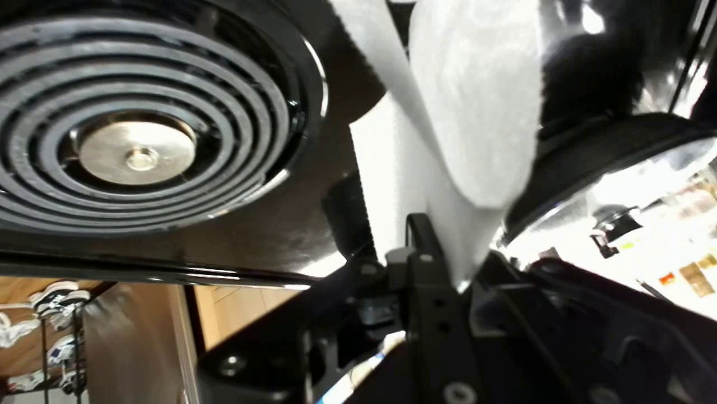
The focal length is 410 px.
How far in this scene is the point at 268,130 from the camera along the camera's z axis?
0.866 feet

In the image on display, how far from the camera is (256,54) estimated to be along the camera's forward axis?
216mm

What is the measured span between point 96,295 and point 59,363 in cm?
73.6

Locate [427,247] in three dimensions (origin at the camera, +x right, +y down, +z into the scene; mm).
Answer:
(21, 14, 130)

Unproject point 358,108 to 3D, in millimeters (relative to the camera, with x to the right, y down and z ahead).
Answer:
(-2, -69, 296)

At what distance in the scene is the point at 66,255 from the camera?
326 mm

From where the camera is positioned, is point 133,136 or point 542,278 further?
point 133,136

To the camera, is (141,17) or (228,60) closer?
(141,17)

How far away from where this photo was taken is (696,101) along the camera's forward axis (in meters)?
0.536

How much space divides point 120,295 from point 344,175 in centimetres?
290.8

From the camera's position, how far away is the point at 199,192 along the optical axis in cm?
29.5

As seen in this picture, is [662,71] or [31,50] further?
[662,71]

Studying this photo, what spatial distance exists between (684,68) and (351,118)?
0.396 meters

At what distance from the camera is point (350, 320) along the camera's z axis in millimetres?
113

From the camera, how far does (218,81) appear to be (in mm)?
219

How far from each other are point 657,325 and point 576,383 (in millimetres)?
41

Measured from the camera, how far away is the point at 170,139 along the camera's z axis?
0.785ft

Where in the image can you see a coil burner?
[137,151]
